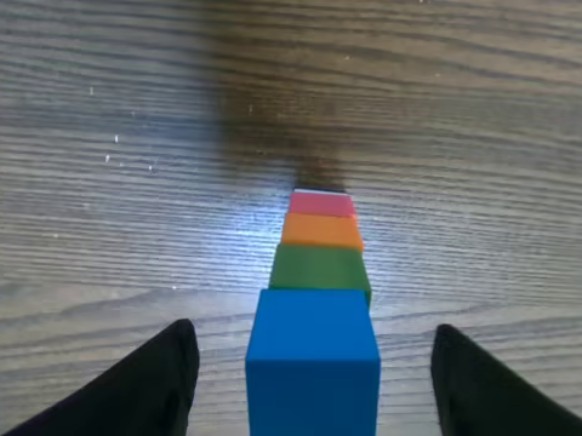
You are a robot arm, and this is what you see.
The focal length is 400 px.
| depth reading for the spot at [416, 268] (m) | 0.207 |
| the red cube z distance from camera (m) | 0.157 |
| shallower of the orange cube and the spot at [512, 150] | orange cube |
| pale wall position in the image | Not in frame. |
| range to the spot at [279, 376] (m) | 0.075 |
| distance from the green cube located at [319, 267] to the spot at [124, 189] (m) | 0.130 |
